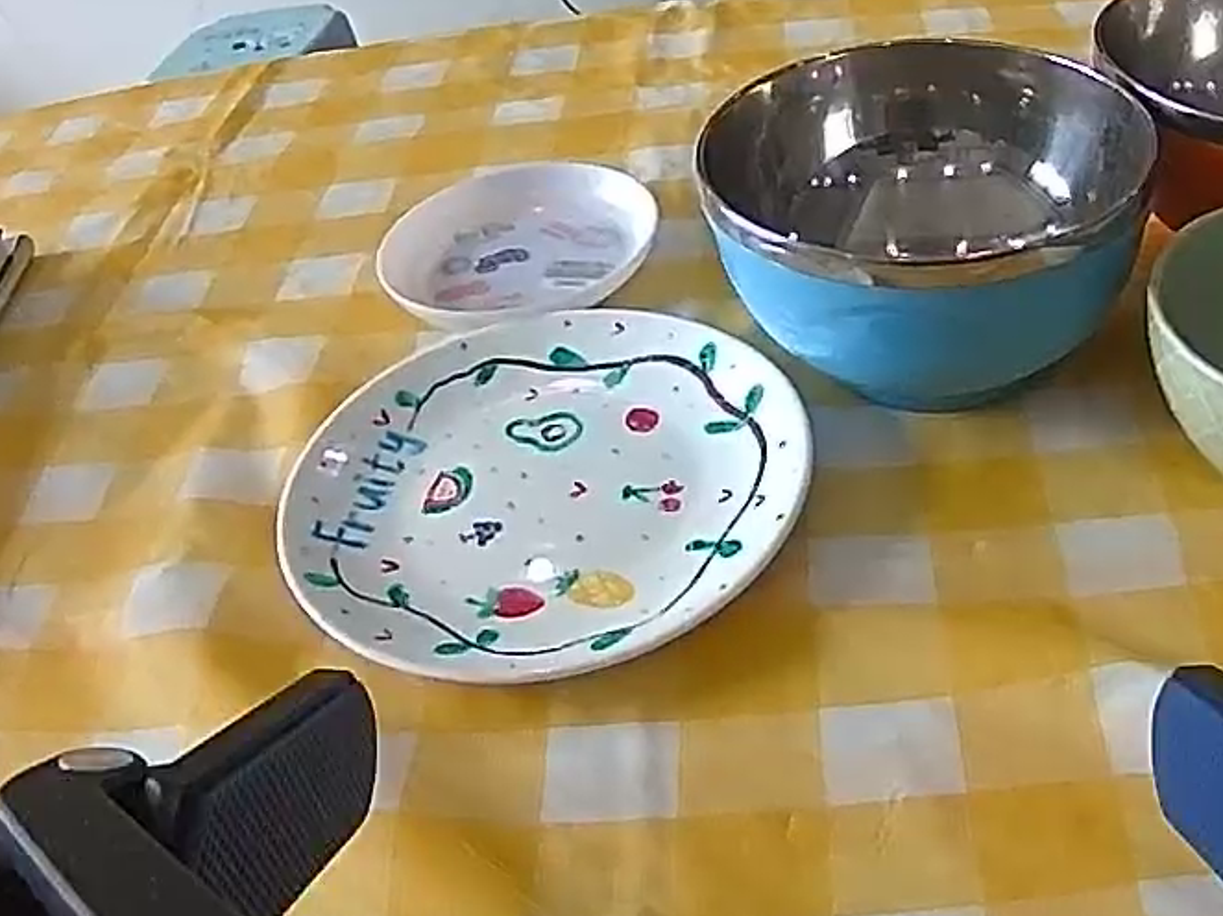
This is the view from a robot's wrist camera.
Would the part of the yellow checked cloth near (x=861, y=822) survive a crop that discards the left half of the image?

Yes.

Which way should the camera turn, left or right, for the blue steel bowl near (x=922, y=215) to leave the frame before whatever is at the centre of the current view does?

Left.

